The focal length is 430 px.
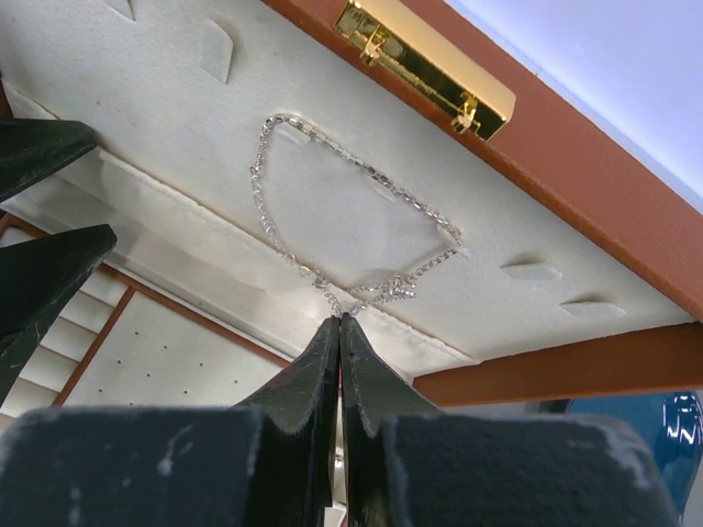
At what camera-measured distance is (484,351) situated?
0.19 m

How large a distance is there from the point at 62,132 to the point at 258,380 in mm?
135

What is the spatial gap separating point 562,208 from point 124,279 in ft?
0.62

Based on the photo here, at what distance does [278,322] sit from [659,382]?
0.16 meters

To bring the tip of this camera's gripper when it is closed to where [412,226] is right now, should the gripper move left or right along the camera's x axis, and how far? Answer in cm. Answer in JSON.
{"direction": "right", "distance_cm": 2.2}

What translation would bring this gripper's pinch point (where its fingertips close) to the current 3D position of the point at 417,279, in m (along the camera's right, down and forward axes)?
(0.028, -0.016, 0.006)

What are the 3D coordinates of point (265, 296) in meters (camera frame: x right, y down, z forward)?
(-0.044, 0.015, 0.218)

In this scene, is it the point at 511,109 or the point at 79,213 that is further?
the point at 79,213

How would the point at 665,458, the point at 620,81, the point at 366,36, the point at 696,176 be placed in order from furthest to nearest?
the point at 696,176
the point at 620,81
the point at 665,458
the point at 366,36

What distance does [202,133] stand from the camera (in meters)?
0.13

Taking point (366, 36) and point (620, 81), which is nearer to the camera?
point (366, 36)

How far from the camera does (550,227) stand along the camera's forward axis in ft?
0.35

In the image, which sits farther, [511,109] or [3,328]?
[3,328]

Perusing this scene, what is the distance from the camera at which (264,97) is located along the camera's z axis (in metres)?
0.11

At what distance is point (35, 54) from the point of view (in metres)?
0.13

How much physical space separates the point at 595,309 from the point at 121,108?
16.1 centimetres

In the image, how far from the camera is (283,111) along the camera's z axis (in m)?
0.11

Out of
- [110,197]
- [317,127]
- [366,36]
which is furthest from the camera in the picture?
[110,197]

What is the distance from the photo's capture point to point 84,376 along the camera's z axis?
0.19 meters

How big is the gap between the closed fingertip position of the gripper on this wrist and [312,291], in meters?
0.05

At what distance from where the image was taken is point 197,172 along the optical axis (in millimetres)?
153

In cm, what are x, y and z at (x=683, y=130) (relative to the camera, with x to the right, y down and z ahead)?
(30.3, -12.5, 38.7)

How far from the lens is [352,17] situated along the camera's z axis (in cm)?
6.5

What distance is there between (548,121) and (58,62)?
0.14m

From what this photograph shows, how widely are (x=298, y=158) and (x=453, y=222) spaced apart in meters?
0.05

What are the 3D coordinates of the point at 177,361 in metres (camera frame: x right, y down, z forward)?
(-0.083, 0.045, 0.204)

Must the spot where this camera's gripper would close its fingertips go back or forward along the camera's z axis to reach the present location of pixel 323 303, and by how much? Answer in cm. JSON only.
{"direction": "forward", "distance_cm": 5.3}
